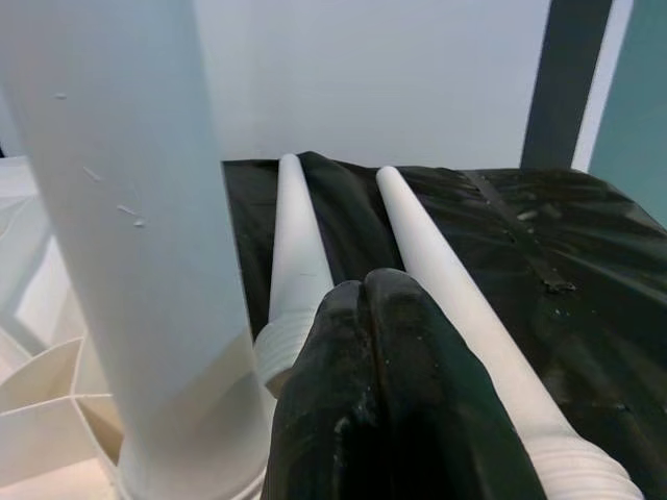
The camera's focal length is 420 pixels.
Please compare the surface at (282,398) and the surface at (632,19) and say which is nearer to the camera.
surface at (282,398)

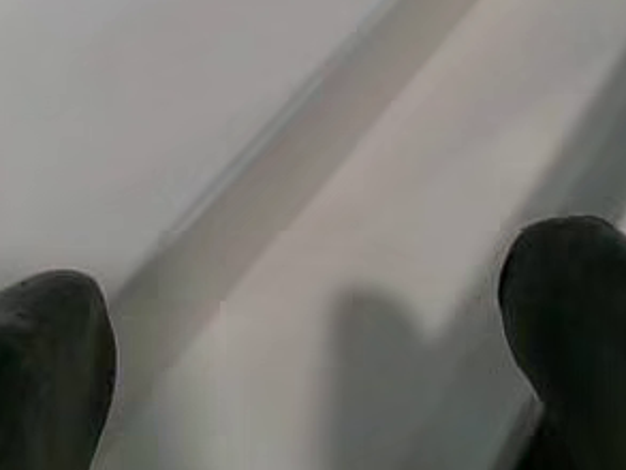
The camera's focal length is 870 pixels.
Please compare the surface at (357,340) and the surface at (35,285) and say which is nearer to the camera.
surface at (35,285)

